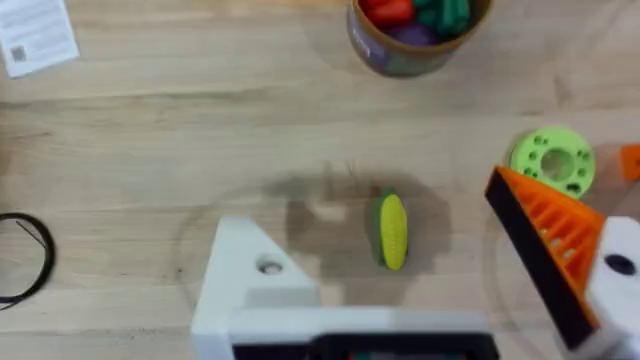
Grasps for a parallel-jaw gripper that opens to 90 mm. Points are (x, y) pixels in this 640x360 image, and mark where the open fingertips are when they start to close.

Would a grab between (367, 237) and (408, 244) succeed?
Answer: Yes

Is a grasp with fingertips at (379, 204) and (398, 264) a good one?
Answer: No

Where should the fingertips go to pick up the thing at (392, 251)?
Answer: [[365, 227], [412, 229]]

